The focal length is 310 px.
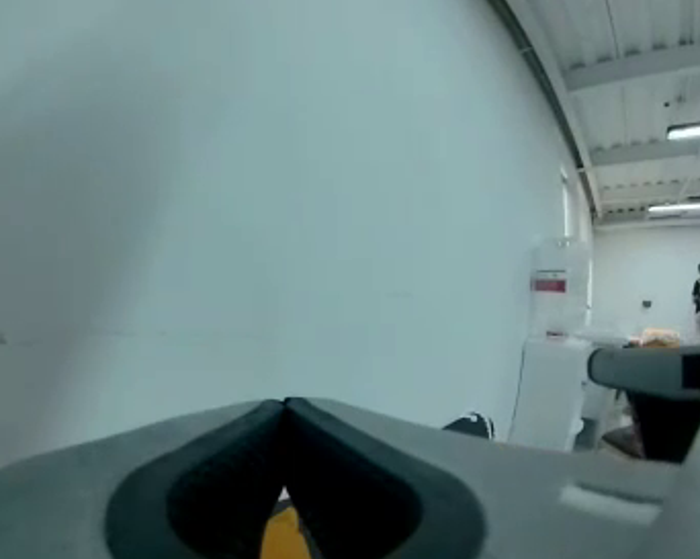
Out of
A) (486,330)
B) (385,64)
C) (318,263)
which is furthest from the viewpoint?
(486,330)

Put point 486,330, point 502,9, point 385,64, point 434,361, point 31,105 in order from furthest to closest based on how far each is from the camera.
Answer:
point 502,9, point 486,330, point 434,361, point 385,64, point 31,105

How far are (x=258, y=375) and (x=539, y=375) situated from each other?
4.798 ft

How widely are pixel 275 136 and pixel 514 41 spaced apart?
6.942ft

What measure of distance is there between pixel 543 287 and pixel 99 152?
1716 millimetres

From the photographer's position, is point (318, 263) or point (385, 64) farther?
point (385, 64)

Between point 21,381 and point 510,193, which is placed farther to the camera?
point 510,193

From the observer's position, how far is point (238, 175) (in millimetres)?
385

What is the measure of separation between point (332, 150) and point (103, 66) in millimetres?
372

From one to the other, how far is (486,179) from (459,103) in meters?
0.28

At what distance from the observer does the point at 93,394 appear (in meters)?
0.27

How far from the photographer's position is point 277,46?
1.343ft

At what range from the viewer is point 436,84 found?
0.83 metres

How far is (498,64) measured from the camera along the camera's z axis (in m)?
1.31

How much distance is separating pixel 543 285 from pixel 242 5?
1615 mm

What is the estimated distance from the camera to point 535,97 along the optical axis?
1.87 metres

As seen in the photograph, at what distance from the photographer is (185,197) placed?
1.093 ft

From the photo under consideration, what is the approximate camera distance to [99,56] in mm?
231

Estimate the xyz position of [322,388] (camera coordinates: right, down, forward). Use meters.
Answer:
(-0.044, 0.188, 0.523)

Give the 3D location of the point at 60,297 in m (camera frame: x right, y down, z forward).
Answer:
(-0.299, 0.026, 0.238)

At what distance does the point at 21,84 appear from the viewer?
17.3 centimetres

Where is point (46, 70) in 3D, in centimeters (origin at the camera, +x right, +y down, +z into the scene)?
(-32.0, -22.8, 19.0)

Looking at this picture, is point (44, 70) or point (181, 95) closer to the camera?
point (44, 70)
